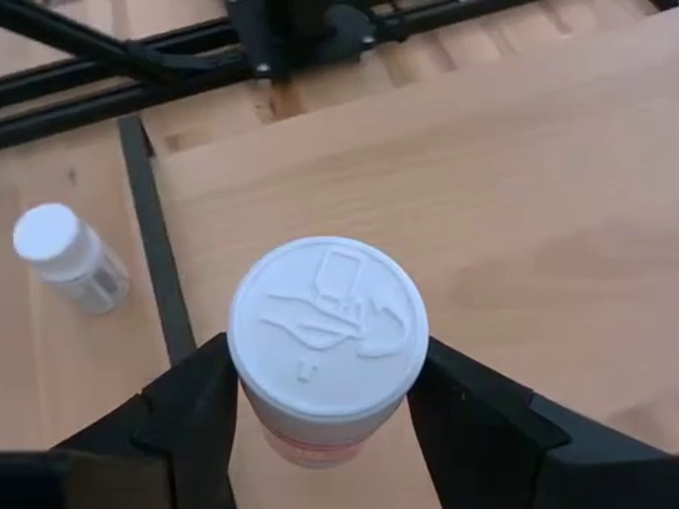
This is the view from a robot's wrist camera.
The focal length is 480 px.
I'm about to grab the white bottle seen at (56, 242). How wide is it, in inches? Round it. Number only.
2
what is distance of the white cap seen at (329, 323) to the camera
(Unit: inches) Round it. Number only.
4
Would the white cap seen at (329, 323) go between two walls 1 in apart? Return a boolean.
False
Please report the distance between the lens and the white bottle seen at (56, 242). (Unit: inches) Round it. Number only.
12
Next, the distance between the white bottle seen at (56, 242) and the white cap seen at (329, 323). (Unit: inches) Round it. Number only.
10
